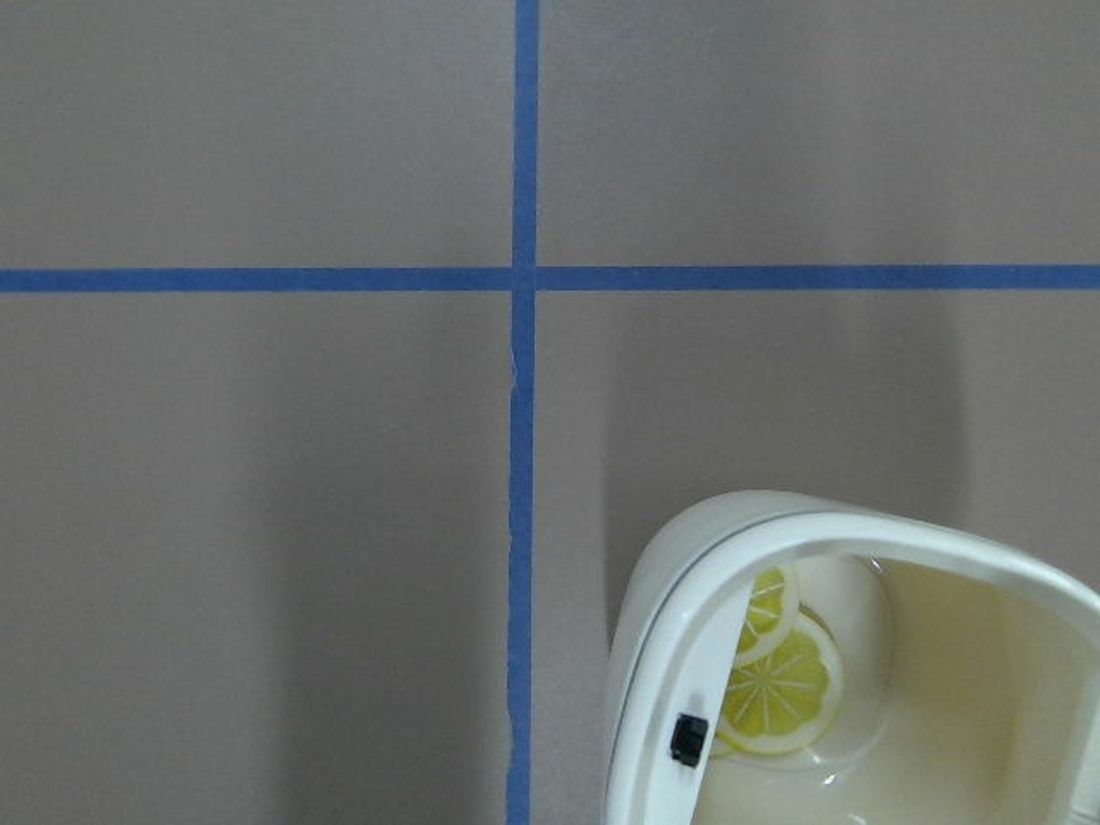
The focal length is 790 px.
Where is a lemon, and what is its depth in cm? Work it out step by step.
Position in the image: (781, 703)
Edges: (717, 753), (836, 648)
Size in pixels = √((836 − 717)² + (753 − 648)²) = 159 px
Actual size ≈ 6.3 cm
Depth = focal length × actual size ÷ size in pixels = 790 × 6.3 ÷ 159 = 31.3 cm
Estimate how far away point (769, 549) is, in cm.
19.5
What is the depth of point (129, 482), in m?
0.344
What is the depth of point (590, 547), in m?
0.334
